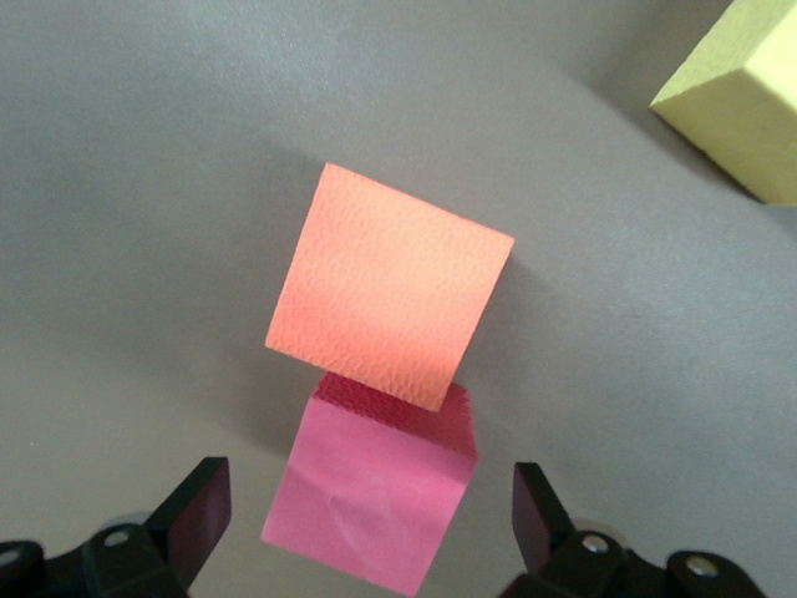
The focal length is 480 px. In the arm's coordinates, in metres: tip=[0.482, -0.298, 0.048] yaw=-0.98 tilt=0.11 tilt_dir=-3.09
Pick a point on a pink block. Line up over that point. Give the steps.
Pink block: pixel (380, 466)
Where the gripper would land: (372, 486)
Offset right in the picture: about 0.004 m
Offset up in the picture: about 0.008 m
Picture right, in the arm's axes = (cos(yaw), sin(yaw)) = (cos(-0.98), sin(-0.98)) = (0.557, -0.830)
Picture up, in the arm's axes = (-sin(yaw), cos(yaw)) = (0.830, 0.557)
Move = offset right * picture right + offset up * picture up = 0.004 * (0.557, -0.830) + 0.008 * (0.830, 0.557) = (0.009, 0.001) m
New position = tip + move = (0.482, -0.298) + (0.009, 0.001) = (0.491, -0.297) m
Length of the move = sqrt(0.009^2 + 0.001^2) = 0.009 m
Lined up before the move (within 0.02 m)? 0.009 < 0.02, so yes
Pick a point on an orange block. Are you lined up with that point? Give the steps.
Orange block: pixel (391, 279)
Where the gripper would land: (372, 486)
Offset right in the picture: about 0.010 m
Offset up in the picture: about 0.072 m
Picture right, in the arm's axes = (cos(yaw), sin(yaw)) = (cos(-0.98), sin(-0.98)) = (0.557, -0.830)
Picture up, in the arm's axes = (-sin(yaw), cos(yaw)) = (0.830, 0.557)
Move = offset right * picture right + offset up * picture up = 0.010 * (0.557, -0.830) + 0.072 * (0.830, 0.557) = (0.065, 0.032) m
New position = tip + move = (0.482, -0.298) + (0.065, 0.032) = (0.547, -0.266) m
Length of the move = sqrt(0.065^2 + 0.032^2) = 0.072 m
Lined up (within 0.02 m)? 0.072 >= 0.02, so no
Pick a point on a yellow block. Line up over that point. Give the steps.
Yellow block: pixel (729, 99)
Where the gripper would land: (372, 486)
Offset right in the picture: about 0.115 m
Offset up in the picture: about 0.124 m
Picture right, in the arm's axes = (cos(yaw), sin(yaw)) = (cos(-0.98), sin(-0.98)) = (0.557, -0.830)
Picture up, in the arm's axes = (-sin(yaw), cos(yaw)) = (0.830, 0.557)
Move = offset right * picture right + offset up * picture up = 0.115 * (0.557, -0.830) + 0.124 * (0.830, 0.557) = (0.167, -0.026) m
New position = tip + move = (0.482, -0.298) + (0.167, -0.026) = (0.649, -0.324) m
Length of the move = sqrt(0.167^2 + (-0.026)^2) = 0.169 m
Lined up before the move (within 0.02 m)? 0.169 >= 0.02, so no
